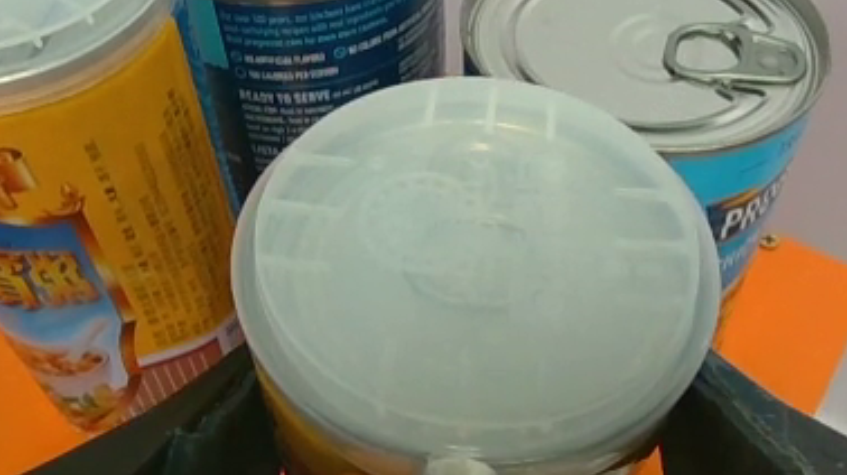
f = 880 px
When the short pale-lidded can at (677, 32) is moved over to the white lid at (478, 274), does it end up farther from the camera or closer to it?
Answer:
Closer.
To be placed on the short pale-lidded can at (677, 32), does the white lid at (478, 274) have to go down or up in the frame?
Answer:
Up.
For the short pale-lidded can at (677, 32) to end up horizontally centred in the image, which way sideways does it need to move?
Answer:
Left.
Horizontal direction for moving the short pale-lidded can at (677, 32) to the white lid at (478, 274)? (left/right)
Answer:
Left.
